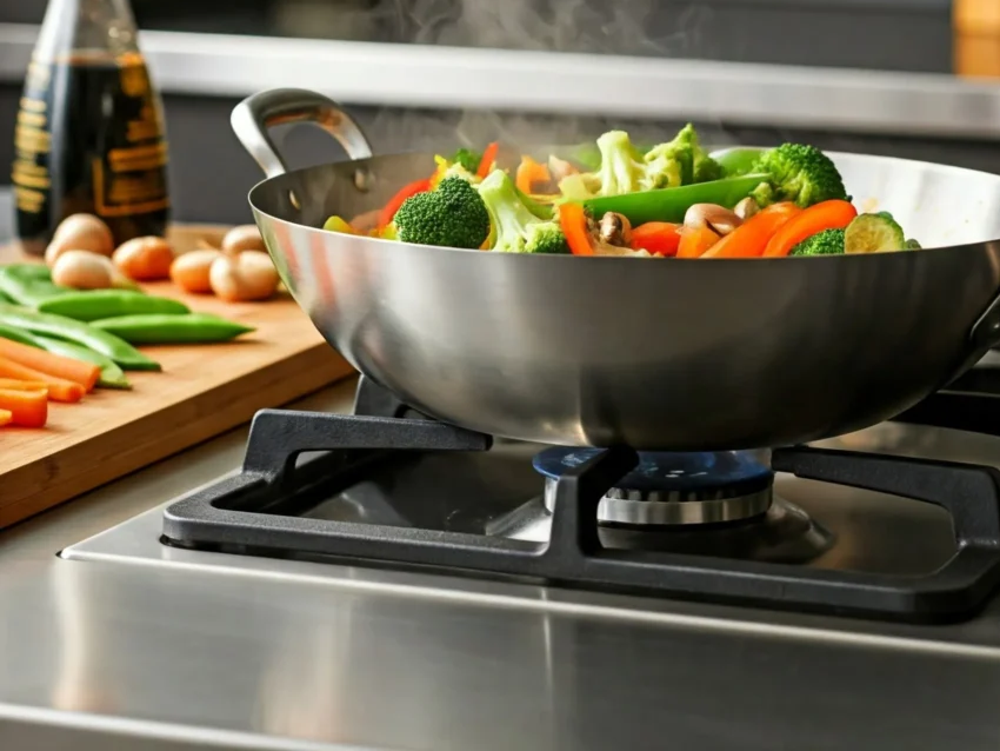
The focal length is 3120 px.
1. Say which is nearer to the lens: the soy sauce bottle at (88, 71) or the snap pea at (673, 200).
The snap pea sits closer.
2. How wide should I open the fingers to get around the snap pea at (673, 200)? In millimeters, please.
Around 15 mm, I'd say.
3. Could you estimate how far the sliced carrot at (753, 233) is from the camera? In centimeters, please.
About 120.8 cm.
